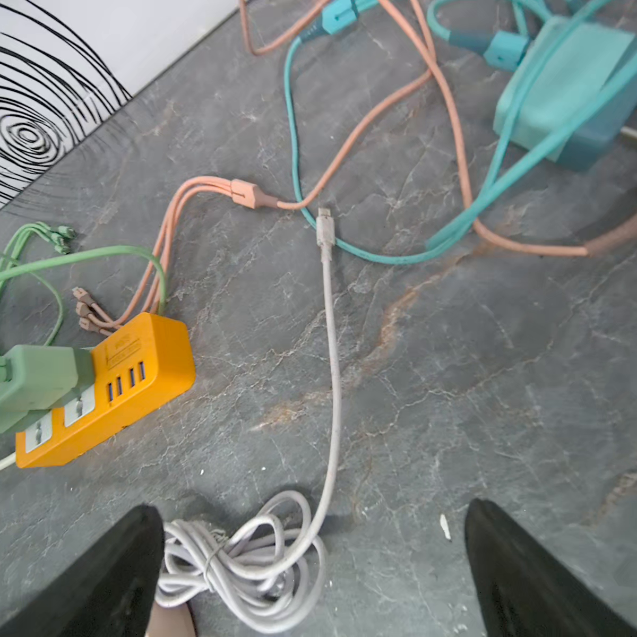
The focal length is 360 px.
- How far does the teal charger sit to either side of the jaws (millimetres)? Just the number. Positive means right.
= 110
- Give me the fingertip distance to the orange power strip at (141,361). In millimetres, please. Just the number.
= 173
- Would moving the gripper 40 millimetres in its pointing direction leave it still before the teal charger?
= Yep.
- In the image seen by the wrist camera, must the arm shift upward or downward to aim at the teal charger?
= up
